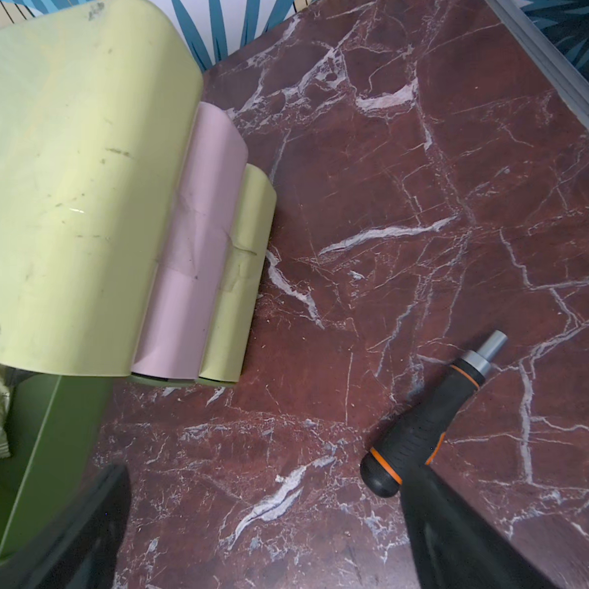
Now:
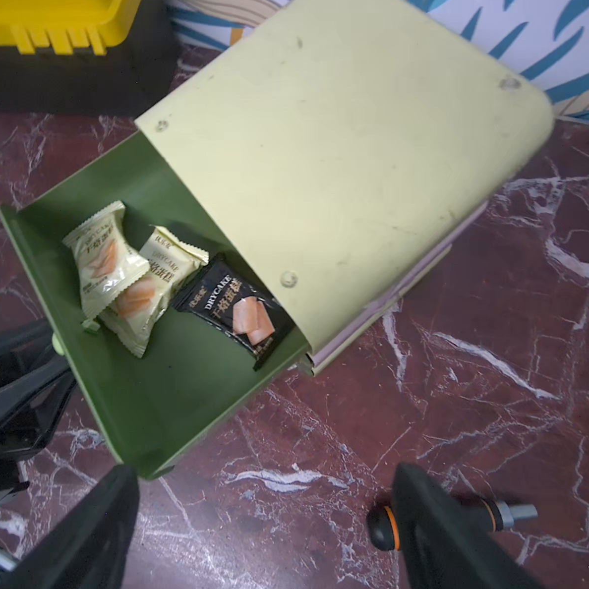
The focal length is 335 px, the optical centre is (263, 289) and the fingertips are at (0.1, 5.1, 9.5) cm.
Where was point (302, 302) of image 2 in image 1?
[13, 343]
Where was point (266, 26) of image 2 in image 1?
out of view
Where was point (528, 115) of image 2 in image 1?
[120, 19]
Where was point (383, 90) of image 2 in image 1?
[10, 103]
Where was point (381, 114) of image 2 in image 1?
[15, 122]
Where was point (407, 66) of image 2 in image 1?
[20, 69]
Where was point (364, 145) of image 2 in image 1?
[11, 159]
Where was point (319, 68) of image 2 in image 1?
out of view
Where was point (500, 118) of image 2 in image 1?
[100, 41]
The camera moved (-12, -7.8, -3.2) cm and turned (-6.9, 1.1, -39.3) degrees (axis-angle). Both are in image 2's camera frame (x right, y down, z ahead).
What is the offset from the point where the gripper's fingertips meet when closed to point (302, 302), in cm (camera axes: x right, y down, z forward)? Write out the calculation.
Match in image 1: (13, 343)
Lens distortion: small
With the camera's turn undone = (13, 343) rotated by (6.9, -1.1, 39.3) degrees = (35, 128)
Parallax in x = 35 − 302 = -267 px
Pixels from centre = 35 − 263 = -228 px
Depth = (focal length × move right − pixels from centre × move ahead) / parallax = (335 × (-12) − (-228) × (-3.2)) / (-267) = (-4020 − 729.6) / (-267) = -4749.6 / (-267) = 17.8 cm
Right of the camera = (x − centre x) × depth / focal length = (302 − 263) × 17.8 / 335 = 2.1 cm
Down from the camera = (y − centre y) × depth / focal length = (302 − 289) × 17.8 / 335 = 0.7 cm
Offset = (right, down, depth) − fingertips = (2.1, 0.7, 17.8) − (0.1, 5.1, 9.5) = (2.0, -4.4, 8.3) cm
Would closing now pinch that exact spot? no
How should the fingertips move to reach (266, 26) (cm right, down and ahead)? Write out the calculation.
Match in image 1: out of view, so can't triangulate
Depth ≈ 23.6 cm
Right of the camera ≈ 0.2 cm
Down from the camera ≈ -17.3 cm
Offset = (right, down, depth) − fingertips = (0.2, -17.3, 23.6) − (0.1, 5.1, 9.5) = (0.1, -22.4, 14.1) cm
Would closing now pinch that exact spot? no
